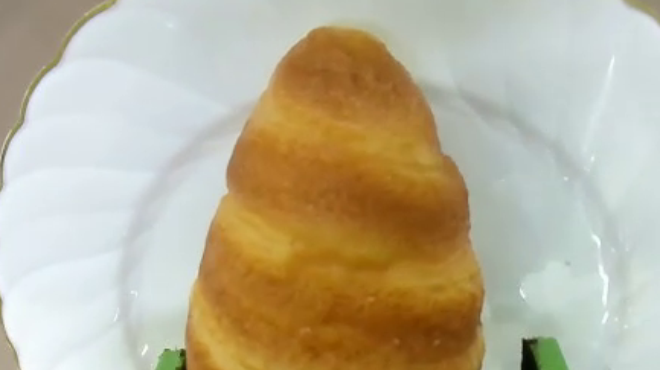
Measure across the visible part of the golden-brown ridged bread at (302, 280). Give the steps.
Actual size ≈ 5.9 cm
Opposite edges: (197, 280), (480, 280)
Size in the image = 480 - 197 = 283 px
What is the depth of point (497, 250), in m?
0.13
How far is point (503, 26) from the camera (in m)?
0.10
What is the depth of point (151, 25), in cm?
10.9
